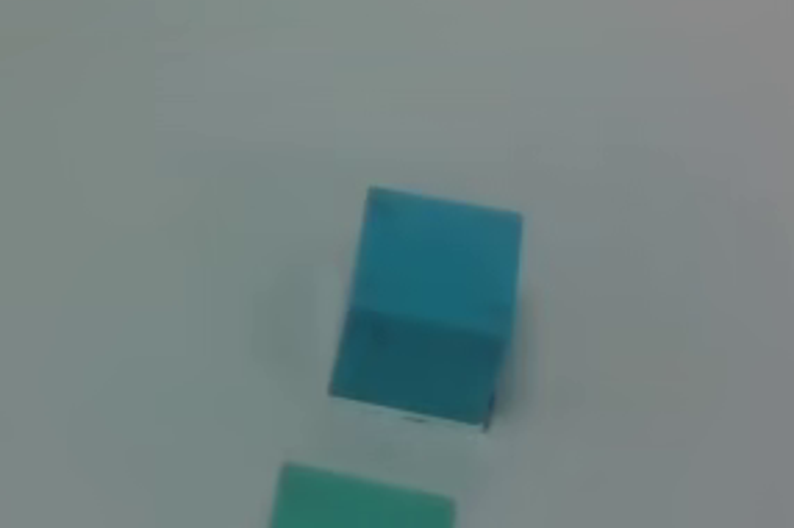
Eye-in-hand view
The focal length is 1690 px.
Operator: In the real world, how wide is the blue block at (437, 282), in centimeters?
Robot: 3.7
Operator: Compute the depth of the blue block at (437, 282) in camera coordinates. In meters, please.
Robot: 0.401
